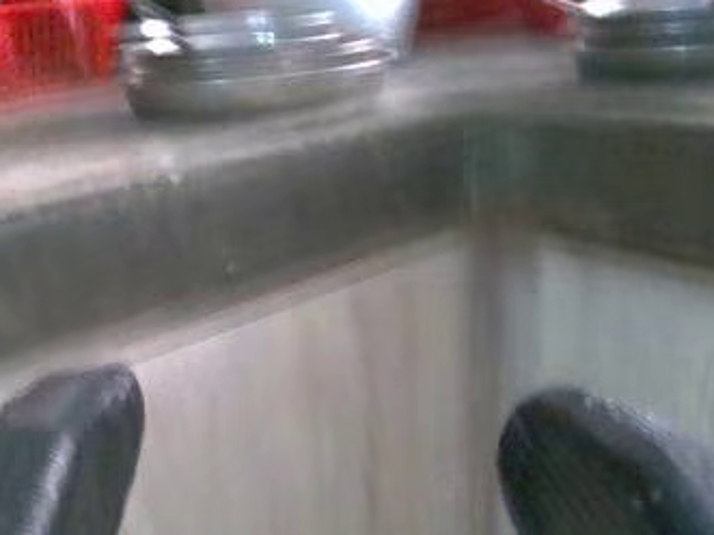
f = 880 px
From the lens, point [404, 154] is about 564 millimetres away.
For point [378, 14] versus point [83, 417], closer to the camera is point [83, 417].
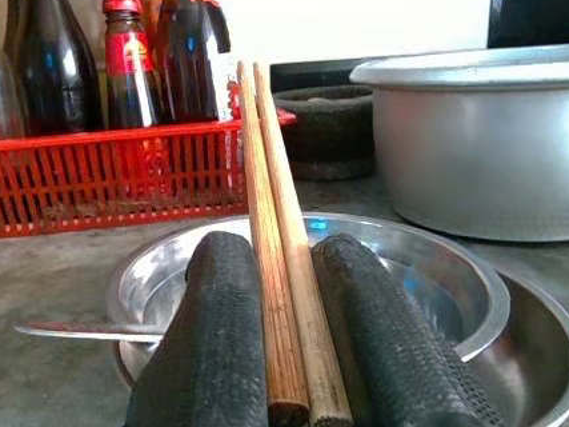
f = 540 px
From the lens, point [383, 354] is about 67 millimetres away.
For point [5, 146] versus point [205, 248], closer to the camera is point [205, 248].
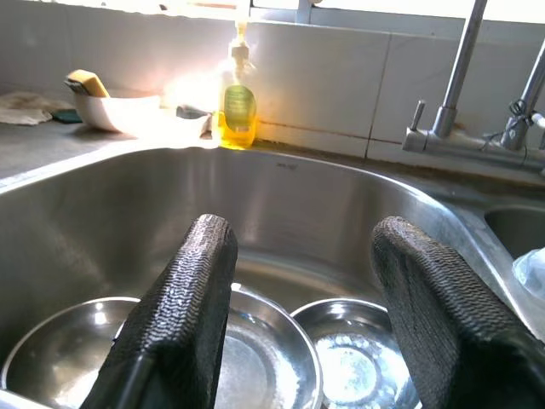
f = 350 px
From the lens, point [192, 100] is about 616 millimetres away.
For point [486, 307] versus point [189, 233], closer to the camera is point [486, 307].
